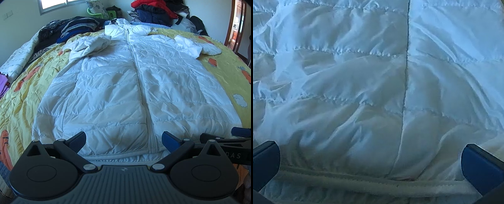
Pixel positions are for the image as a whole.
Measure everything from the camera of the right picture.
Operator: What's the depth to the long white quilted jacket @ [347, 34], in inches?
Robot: That's 8.8in.
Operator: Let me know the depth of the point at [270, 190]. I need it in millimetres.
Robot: 162mm or so.
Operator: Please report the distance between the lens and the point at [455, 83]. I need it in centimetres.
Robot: I'd estimate 19.6cm.
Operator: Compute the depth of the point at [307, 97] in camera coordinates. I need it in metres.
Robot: Its depth is about 0.174m.
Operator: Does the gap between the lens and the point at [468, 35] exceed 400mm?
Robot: no
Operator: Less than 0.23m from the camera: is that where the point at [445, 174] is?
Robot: yes
